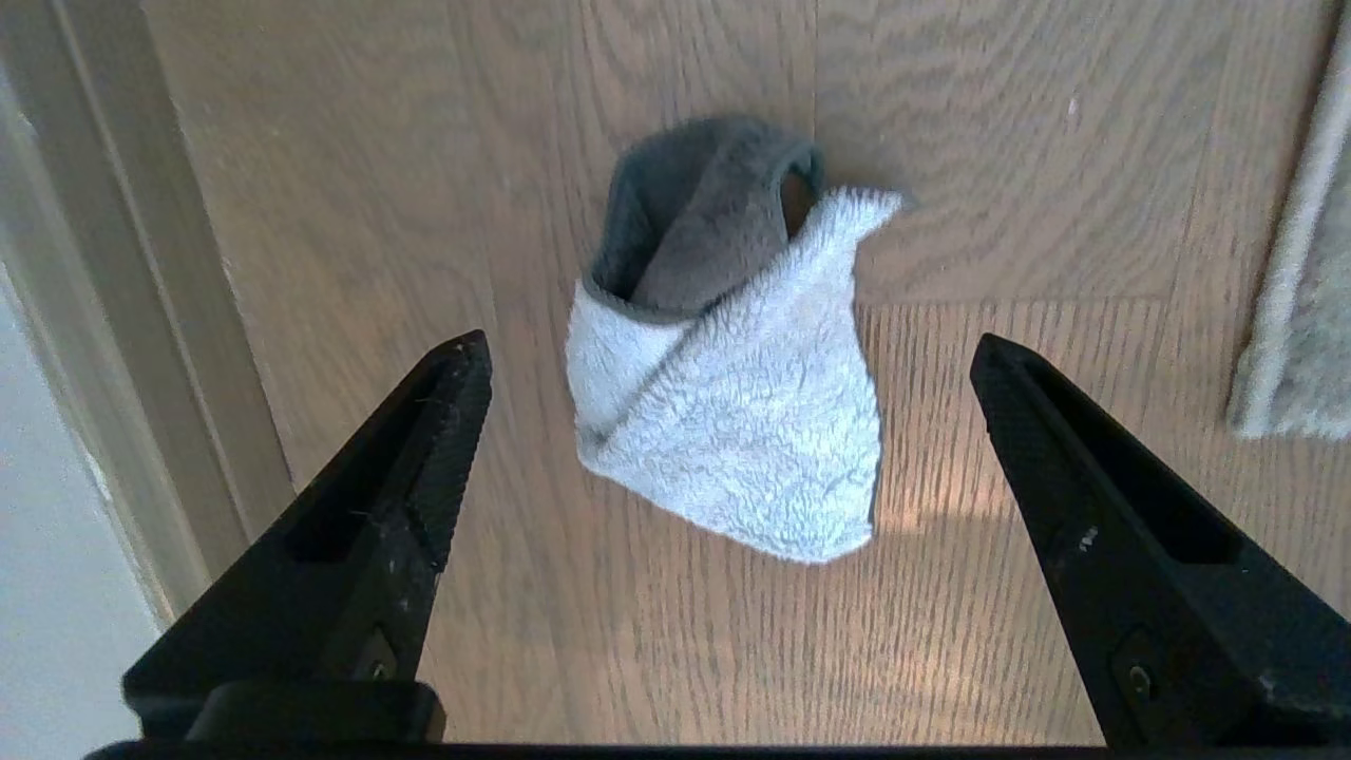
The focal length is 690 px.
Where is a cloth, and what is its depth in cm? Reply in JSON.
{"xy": [724, 397], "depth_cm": 22.4}
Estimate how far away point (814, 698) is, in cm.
34.4
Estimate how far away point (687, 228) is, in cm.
20.3
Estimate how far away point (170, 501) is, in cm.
26.7
